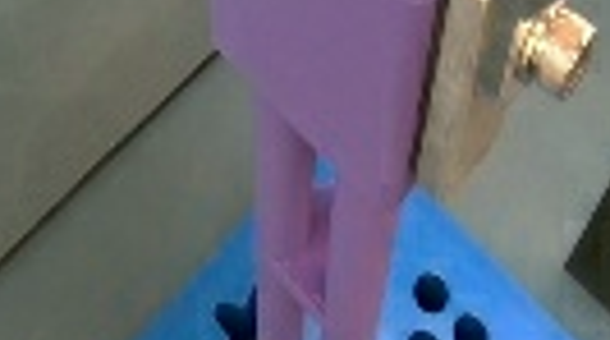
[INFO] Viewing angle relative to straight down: 35°
